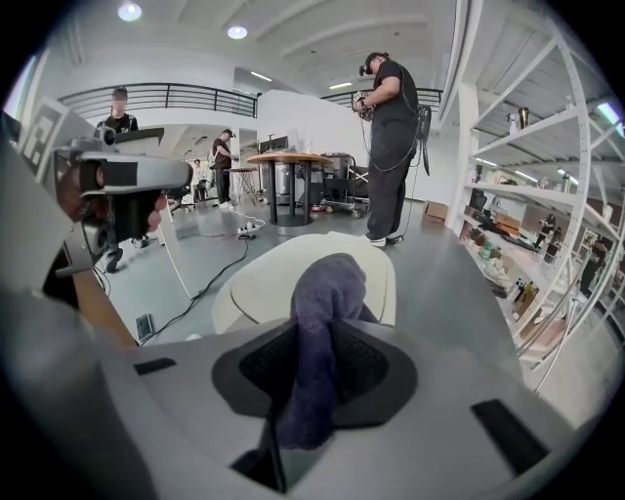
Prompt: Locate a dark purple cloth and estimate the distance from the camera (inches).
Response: (330, 292), 4.4 inches

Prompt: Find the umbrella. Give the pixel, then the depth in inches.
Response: I can't see the umbrella here.

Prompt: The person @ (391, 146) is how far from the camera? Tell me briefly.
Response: Looks like 32.5 inches.

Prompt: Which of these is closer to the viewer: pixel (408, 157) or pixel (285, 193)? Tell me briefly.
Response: Pixel (408, 157), I think.

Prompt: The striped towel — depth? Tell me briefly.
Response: I don't see a striped towel.

